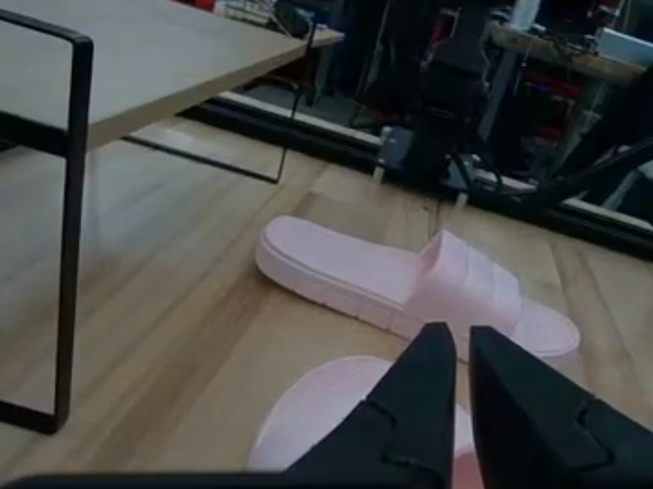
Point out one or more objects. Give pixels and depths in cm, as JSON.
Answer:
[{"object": "slides", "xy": [422, 278], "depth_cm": 42.4}]

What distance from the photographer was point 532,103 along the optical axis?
2959 mm

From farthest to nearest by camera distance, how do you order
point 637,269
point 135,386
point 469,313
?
point 637,269, point 469,313, point 135,386

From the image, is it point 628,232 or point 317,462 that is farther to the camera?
point 628,232

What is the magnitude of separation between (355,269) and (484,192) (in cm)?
35.3

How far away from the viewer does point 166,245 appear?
1.565ft

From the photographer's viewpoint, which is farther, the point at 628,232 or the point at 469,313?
the point at 628,232

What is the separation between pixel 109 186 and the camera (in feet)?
1.820

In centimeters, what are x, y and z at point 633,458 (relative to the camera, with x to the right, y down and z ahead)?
(3.1, 2.2, 5.6)

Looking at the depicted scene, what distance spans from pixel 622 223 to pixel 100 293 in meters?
0.640

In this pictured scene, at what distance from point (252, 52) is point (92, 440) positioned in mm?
301

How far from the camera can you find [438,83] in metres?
0.684

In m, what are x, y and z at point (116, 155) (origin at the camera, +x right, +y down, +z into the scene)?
(-0.206, -0.089, 0.626)

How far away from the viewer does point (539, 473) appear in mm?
64

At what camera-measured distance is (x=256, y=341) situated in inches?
15.35

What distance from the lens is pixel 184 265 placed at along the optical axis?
456 mm

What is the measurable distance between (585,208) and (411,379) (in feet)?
2.519

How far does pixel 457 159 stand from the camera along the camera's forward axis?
0.771 m
